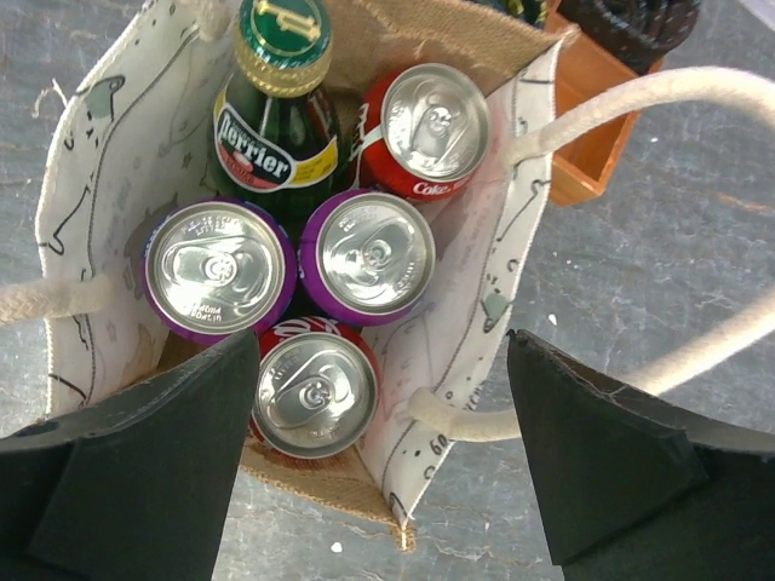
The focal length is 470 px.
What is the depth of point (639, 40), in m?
0.30
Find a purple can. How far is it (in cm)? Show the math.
Position in the image: (367, 251)
Edge pixels: (301, 236), (430, 279)
Span in the image = sqrt((430 - 301)**2 + (279 - 236)**2) = 136 px
True span ~ 6.0 cm
Depth = focal length * true span / span in the image = 470 * 6.0 / 136 = 20.7 cm
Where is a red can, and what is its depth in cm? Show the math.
Position in the image: (420, 133)
Edge pixels: (410, 198), (430, 62)
Span in the image = sqrt((430 - 410)**2 + (198 - 62)**2) = 137 px
True span ~ 5.9 cm
Depth = focal length * true span / span in the image = 470 * 5.9 / 137 = 20.2 cm
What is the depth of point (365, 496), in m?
0.18
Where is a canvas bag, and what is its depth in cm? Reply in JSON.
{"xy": [125, 164], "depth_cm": 16.7}
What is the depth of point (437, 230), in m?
0.27
